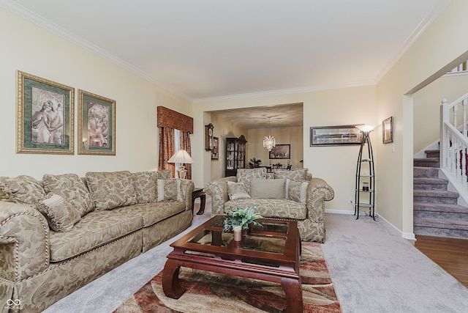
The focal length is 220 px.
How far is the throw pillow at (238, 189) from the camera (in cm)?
348.2
